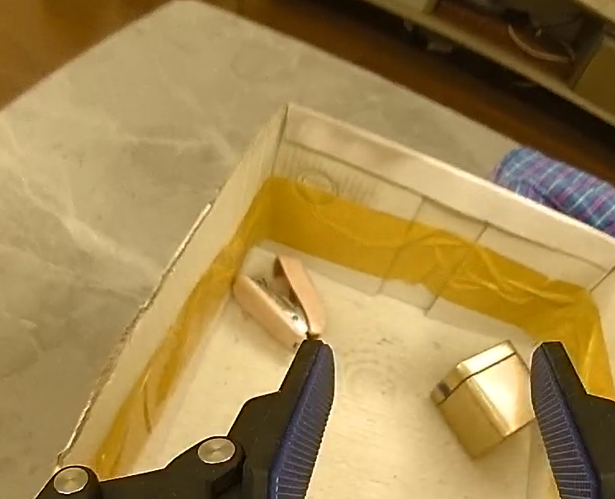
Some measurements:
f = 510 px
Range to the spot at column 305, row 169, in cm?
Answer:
Roughly 28.9 cm.
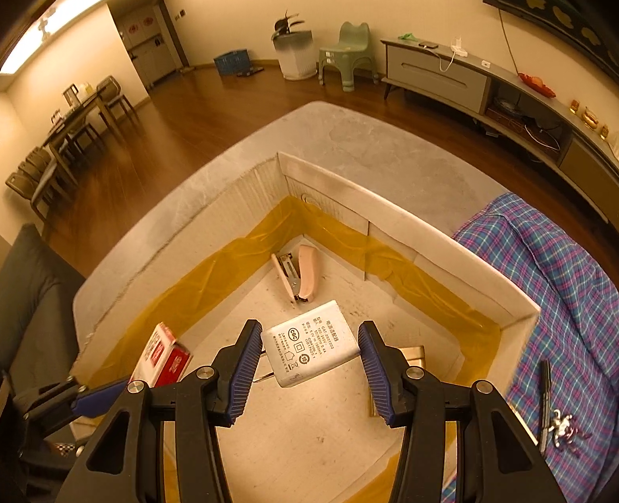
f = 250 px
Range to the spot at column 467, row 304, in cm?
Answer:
Roughly 14.1 cm.
